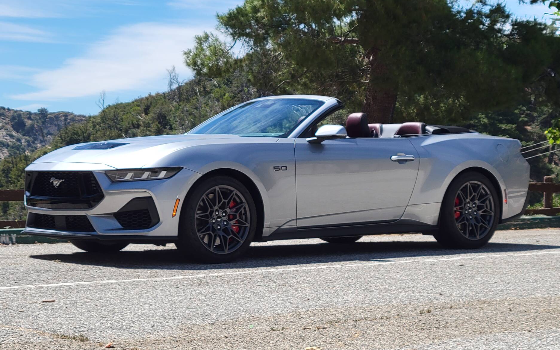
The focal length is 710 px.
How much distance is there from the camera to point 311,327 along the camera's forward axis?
162 inches

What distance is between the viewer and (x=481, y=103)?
16973 millimetres

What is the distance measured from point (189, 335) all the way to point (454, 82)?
13546mm

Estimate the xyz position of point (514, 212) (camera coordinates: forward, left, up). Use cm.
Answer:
(849, -279, -45)

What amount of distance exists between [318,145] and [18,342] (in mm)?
3980

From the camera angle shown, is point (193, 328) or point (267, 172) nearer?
point (193, 328)

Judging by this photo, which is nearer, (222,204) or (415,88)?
(222,204)

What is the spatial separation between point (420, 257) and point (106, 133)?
7106 centimetres

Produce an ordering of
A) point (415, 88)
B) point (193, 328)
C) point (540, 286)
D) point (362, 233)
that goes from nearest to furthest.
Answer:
point (193, 328)
point (540, 286)
point (362, 233)
point (415, 88)

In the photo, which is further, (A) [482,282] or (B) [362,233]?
(B) [362,233]

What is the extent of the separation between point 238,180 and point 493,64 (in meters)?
11.4

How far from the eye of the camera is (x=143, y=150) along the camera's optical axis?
6.21 metres

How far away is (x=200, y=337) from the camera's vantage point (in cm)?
386

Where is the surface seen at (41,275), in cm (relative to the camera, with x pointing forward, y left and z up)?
(572, 192, -81)

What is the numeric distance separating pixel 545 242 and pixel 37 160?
6589mm

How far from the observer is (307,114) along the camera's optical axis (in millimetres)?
7295

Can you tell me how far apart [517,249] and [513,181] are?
812 mm

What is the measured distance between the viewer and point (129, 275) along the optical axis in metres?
5.78

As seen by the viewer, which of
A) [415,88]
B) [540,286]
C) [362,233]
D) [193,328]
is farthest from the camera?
[415,88]

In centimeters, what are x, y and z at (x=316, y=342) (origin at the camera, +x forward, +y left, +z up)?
(377, -19, -89)

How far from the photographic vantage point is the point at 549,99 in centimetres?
1856

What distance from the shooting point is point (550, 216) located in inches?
681

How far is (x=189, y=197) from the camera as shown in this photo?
618 centimetres
